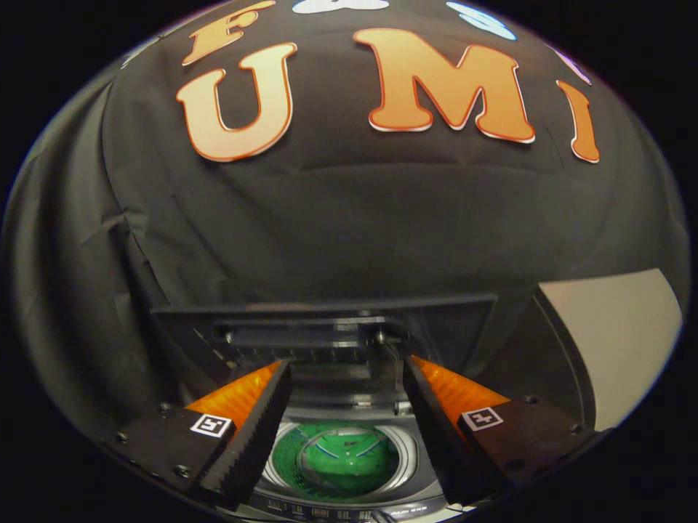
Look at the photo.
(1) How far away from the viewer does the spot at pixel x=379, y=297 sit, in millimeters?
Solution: 610
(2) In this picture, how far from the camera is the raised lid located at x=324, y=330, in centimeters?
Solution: 18.3
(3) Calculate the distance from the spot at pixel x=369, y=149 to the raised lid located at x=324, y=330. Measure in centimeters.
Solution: 38.3
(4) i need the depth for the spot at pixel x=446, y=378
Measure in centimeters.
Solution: 10.6
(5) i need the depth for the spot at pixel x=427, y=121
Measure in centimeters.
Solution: 34.7
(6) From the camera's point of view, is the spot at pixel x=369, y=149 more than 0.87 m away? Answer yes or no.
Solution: no
